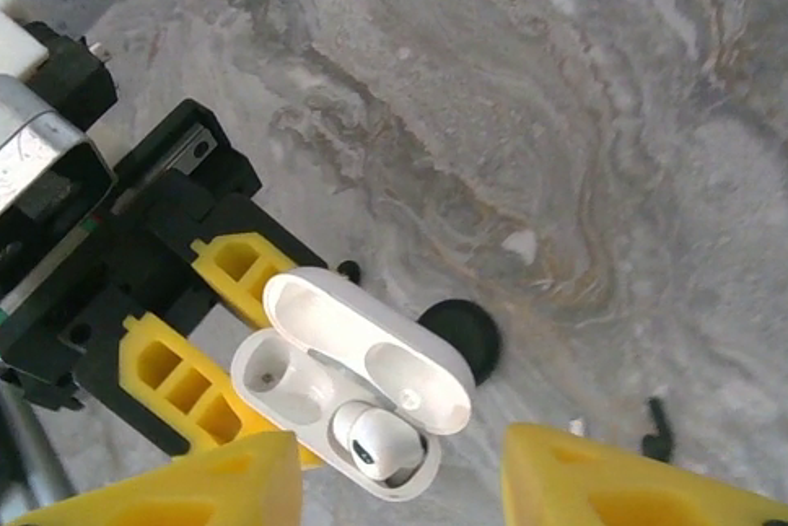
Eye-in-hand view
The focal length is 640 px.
After spinning the image a half circle, would the tiny black curved bud seen at x=663, y=429 lie left or right of centre?
=> Left.
Reading the photo left to right like a line of English text, do you come to the tiny black curved bud seen at x=663, y=429 before or after the photo's centre?
=> After.
